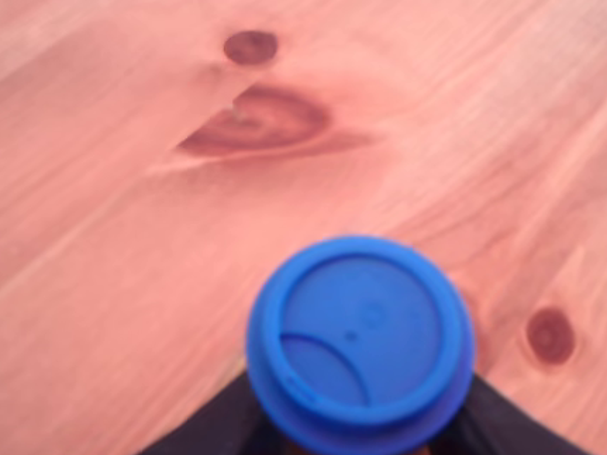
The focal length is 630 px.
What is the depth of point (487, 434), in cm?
8.8
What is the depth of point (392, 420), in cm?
8.7
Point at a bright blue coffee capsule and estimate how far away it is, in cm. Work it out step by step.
Location: (361, 347)
Edges: (279, 268), (439, 429)
Apparent size = √((439 - 279)² + (429 - 268)²) = 227 px
Actual size ≈ 3.4 cm
Depth = focal length × actual size / apparent size = 630 × 3.4 / 227 = 9.4 cm
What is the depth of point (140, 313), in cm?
13.8
